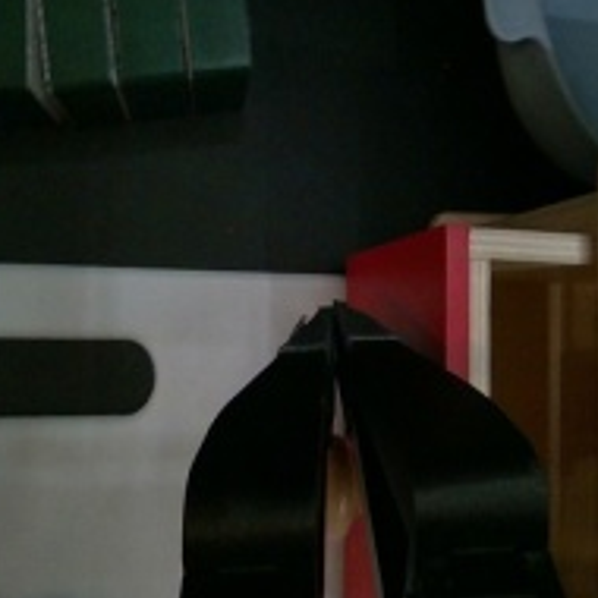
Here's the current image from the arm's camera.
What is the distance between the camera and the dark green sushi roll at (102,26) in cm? About 17.3 centimeters.
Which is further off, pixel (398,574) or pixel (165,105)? Pixel (165,105) sits farther back.
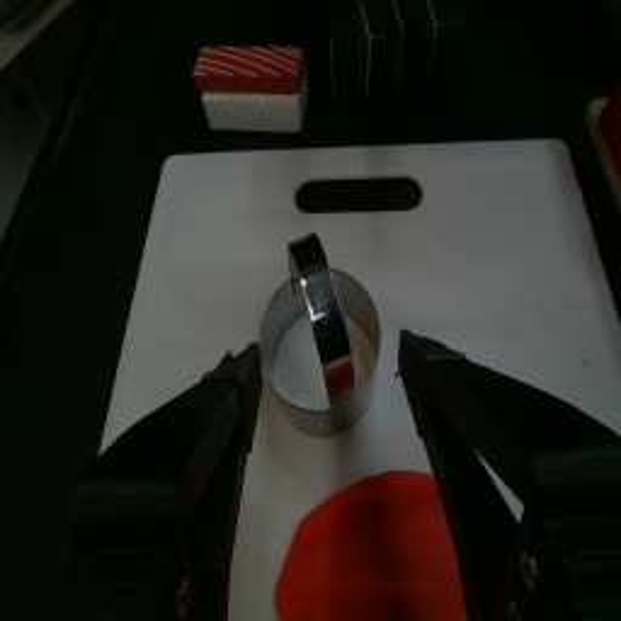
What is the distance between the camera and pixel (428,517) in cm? About 16.8 centimeters.
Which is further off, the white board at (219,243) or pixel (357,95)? Pixel (357,95) sits farther back.
